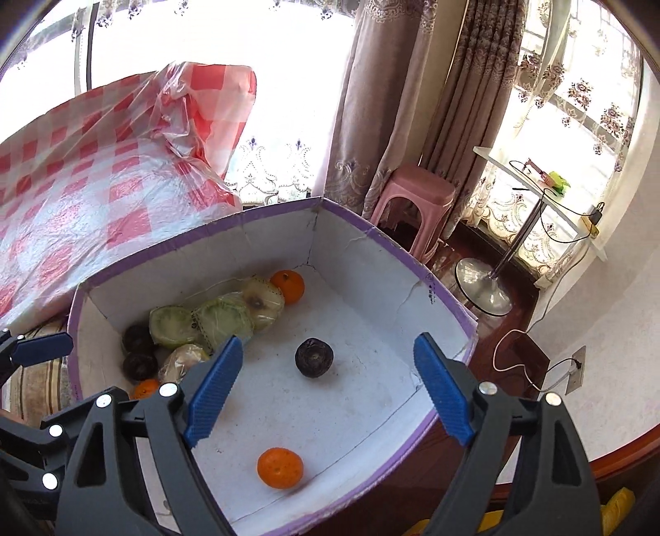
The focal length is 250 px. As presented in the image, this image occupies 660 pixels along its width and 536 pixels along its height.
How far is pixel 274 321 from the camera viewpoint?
0.914ft

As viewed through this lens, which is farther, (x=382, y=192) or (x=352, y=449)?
(x=382, y=192)

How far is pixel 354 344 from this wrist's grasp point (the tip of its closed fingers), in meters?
0.183

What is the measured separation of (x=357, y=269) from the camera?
0.314m

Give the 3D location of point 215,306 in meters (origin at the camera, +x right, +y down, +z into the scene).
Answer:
(-0.119, 0.036, 0.247)

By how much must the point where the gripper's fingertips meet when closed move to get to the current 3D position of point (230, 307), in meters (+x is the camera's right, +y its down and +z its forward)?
(-0.103, 0.001, 0.121)

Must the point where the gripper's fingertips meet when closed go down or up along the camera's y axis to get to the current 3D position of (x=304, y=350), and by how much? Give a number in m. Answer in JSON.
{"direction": "down", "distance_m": 0.047}

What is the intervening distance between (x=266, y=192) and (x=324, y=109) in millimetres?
477

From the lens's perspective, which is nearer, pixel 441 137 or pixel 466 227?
pixel 441 137

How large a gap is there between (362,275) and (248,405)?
20.0 cm

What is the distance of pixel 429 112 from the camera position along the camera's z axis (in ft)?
3.473

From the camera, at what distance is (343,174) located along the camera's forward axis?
3.499ft

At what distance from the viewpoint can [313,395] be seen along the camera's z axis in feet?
0.820

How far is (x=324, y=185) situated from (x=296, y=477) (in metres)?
1.155

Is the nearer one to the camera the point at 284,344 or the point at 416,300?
the point at 416,300

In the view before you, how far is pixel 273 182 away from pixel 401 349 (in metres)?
1.030

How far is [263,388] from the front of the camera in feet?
0.805

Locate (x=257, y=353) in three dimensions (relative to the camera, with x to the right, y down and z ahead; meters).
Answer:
(-0.082, 0.094, 0.272)

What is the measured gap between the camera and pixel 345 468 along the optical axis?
0.175m

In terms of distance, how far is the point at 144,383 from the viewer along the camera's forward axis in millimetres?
188

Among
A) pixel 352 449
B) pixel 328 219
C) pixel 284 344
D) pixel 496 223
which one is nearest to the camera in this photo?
pixel 352 449

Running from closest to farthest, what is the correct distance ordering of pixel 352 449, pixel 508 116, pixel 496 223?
1. pixel 352 449
2. pixel 508 116
3. pixel 496 223

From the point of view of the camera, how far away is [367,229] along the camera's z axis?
0.284 metres

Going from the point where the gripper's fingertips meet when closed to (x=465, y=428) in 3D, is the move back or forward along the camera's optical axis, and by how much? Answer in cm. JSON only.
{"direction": "back", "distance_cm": 7.1}

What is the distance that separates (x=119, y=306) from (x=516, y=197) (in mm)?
1784

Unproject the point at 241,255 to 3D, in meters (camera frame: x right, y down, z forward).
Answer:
(-0.103, -0.020, 0.290)

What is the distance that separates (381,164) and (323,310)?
2.781 feet
